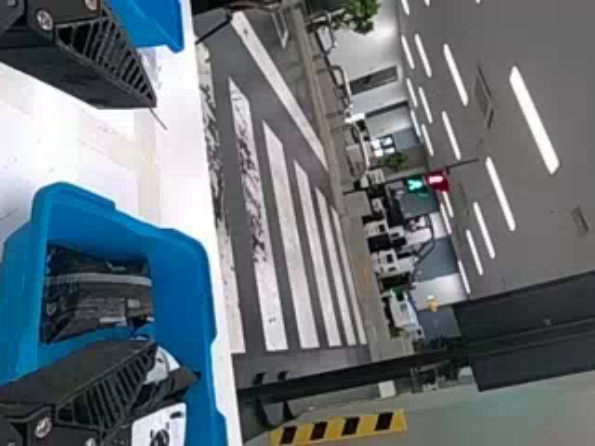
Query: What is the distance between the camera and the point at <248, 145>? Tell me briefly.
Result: Estimated at 3.44 metres.
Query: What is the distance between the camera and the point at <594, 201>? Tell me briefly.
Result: Estimated at 3.54 metres.
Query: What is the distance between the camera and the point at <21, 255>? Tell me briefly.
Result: Estimated at 0.30 metres.
